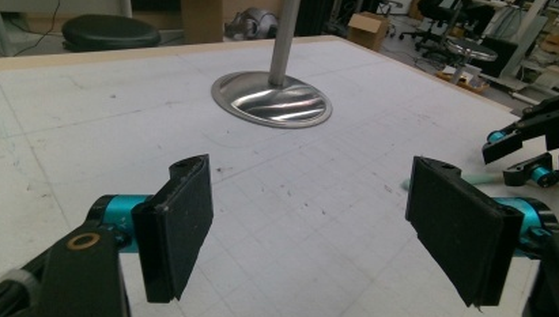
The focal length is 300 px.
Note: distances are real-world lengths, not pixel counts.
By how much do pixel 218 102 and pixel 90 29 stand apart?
0.982 metres

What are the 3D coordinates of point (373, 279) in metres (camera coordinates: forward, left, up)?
(0.180, -0.058, -0.074)

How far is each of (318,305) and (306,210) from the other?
7.2 cm

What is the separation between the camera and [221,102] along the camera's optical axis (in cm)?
32.3

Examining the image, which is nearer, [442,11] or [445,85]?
[445,85]

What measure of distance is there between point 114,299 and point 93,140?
232mm

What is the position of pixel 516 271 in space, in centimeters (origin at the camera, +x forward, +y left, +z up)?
(20.7, -16.8, -8.0)

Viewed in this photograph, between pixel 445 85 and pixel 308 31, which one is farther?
pixel 308 31

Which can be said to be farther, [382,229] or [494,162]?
[494,162]

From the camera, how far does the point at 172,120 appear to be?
283 mm

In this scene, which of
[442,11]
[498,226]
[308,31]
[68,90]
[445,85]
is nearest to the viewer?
[498,226]

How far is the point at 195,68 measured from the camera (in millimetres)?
397

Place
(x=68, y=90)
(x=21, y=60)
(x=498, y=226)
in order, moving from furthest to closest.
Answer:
(x=21, y=60) > (x=68, y=90) > (x=498, y=226)

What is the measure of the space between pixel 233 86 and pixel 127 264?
0.243m

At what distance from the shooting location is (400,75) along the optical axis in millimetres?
536

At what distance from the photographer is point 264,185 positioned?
0.232m

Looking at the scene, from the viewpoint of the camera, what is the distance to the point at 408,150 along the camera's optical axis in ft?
1.047

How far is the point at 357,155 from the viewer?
29.2cm

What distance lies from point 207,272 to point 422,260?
0.465ft

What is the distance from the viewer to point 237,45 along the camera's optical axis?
0.514 meters

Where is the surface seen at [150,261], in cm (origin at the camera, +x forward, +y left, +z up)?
(6.8, 3.0, -2.4)

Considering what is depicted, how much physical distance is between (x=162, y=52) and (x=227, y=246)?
35.0 centimetres

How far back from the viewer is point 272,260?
17.8cm
